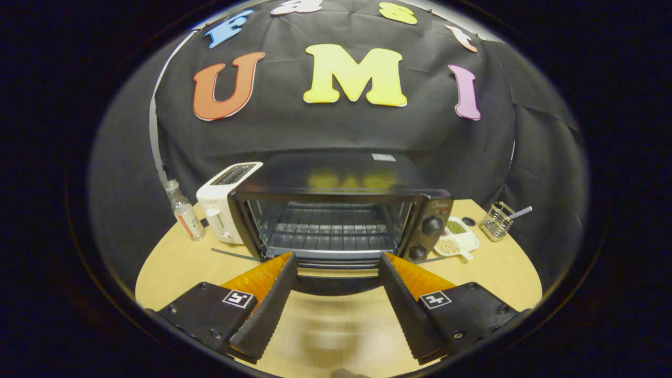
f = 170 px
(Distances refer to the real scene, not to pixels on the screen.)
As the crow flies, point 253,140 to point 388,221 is 50.2 cm.
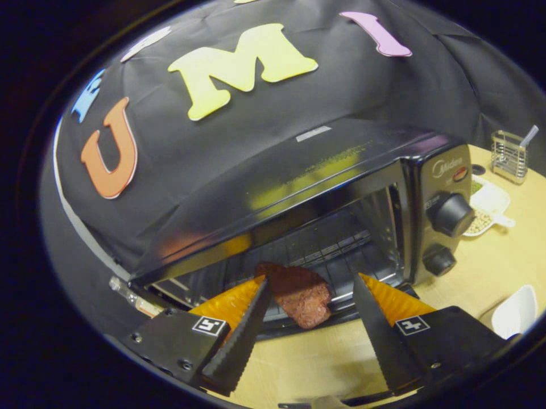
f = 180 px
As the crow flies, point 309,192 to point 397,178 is 4.7 cm.
